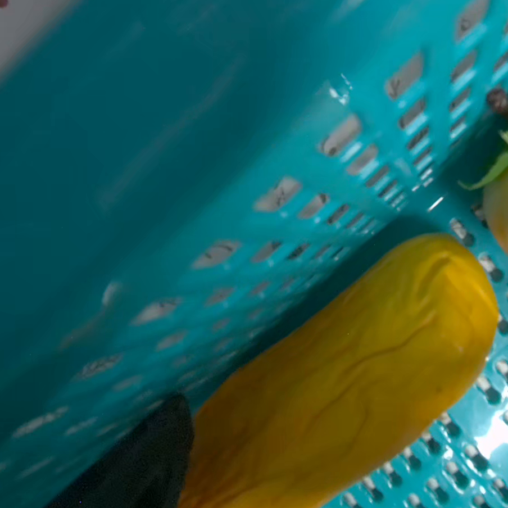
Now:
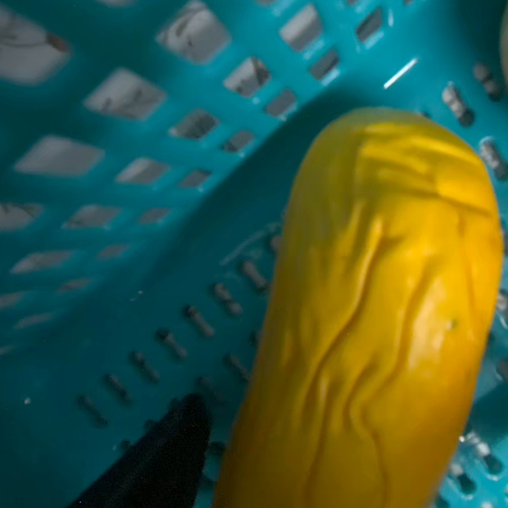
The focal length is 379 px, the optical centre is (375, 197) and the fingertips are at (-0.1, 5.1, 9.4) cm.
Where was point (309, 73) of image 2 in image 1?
[389, 206]
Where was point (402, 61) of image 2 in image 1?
[436, 197]
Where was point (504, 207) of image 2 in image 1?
[500, 299]
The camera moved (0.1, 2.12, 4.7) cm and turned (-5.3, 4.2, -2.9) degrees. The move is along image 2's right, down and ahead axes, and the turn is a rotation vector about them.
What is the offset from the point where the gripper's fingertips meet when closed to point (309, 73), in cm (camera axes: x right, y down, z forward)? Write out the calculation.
Same point in image 1: (389, 206)
Lens distortion: small, but non-square pixels can throw off triangulation
Estimated depth: about 7.6 cm
Right of the camera: about -1.3 cm
Down from the camera: about -2.3 cm
From the fingertips = (right, down, depth) - fingertips = (-1.3, -2.3, 7.6) - (-0.1, 5.1, 9.4) = (-1.2, -7.4, -1.8) cm
Is that point where the fingertips would close? no
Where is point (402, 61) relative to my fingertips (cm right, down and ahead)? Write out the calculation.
Same point in image 1: (436, 197)
Lens distortion: small, but non-square pixels can throw off triangulation
Estimated depth: about 8.7 cm
Right of the camera: about 0.6 cm
Down from the camera: about -2.9 cm
From the fingertips = (right, down, depth) - fingertips = (0.6, -2.9, 8.7) - (-0.1, 5.1, 9.4) = (0.7, -8.0, -0.7) cm
Is that point where the fingertips would close? no
